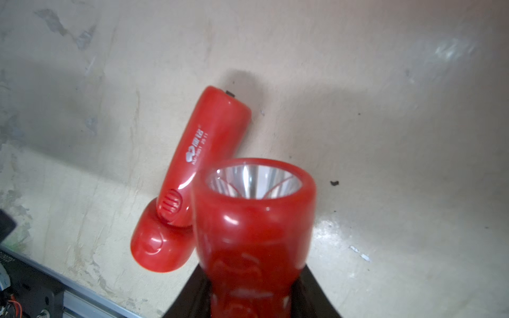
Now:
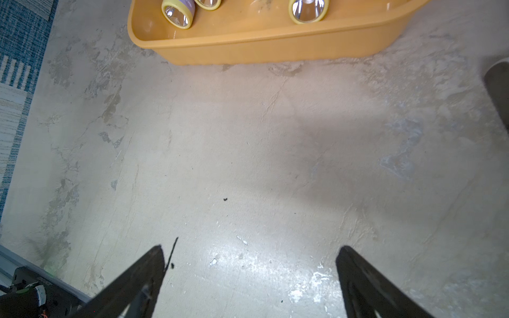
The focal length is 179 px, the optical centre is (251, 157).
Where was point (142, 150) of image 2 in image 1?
[144, 62]
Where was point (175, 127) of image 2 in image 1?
[222, 15]
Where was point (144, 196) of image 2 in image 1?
[158, 154]
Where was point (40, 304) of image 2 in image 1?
[3, 287]
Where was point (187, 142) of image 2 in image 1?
[252, 55]
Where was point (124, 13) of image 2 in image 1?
out of view
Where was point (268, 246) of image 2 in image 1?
[413, 270]
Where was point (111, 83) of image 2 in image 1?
out of view
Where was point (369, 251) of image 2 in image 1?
out of view
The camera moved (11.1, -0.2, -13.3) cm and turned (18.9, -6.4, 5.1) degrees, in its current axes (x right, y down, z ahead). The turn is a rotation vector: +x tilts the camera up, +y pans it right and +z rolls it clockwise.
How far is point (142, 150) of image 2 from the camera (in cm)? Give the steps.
In image 1: (144, 62)
Lens distortion: small, but non-square pixels can throw off triangulation
Depth ≈ 30.8 cm
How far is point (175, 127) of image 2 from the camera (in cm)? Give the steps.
In image 1: (222, 15)
Lens distortion: small, but non-square pixels can throw off triangulation
Depth ≈ 29.0 cm
